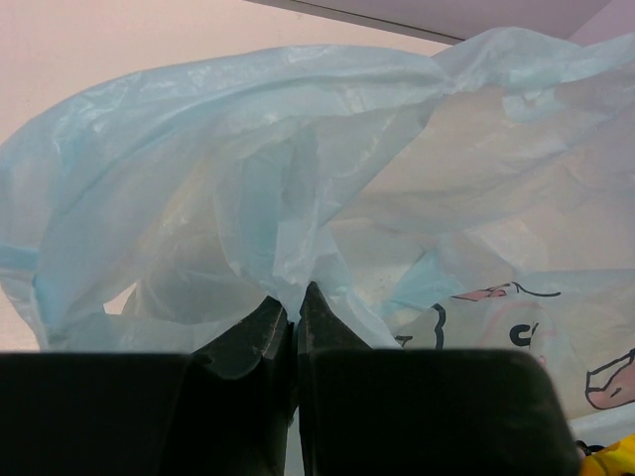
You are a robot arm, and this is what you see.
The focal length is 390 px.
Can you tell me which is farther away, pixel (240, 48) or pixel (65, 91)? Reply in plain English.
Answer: Of pixel (240, 48) and pixel (65, 91), the one sitting further away is pixel (240, 48).
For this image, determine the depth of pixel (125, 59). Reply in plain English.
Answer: The distance between the lens and pixel (125, 59) is 38.4 cm.
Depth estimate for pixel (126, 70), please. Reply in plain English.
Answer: Looking through the camera, pixel (126, 70) is about 37.8 cm away.
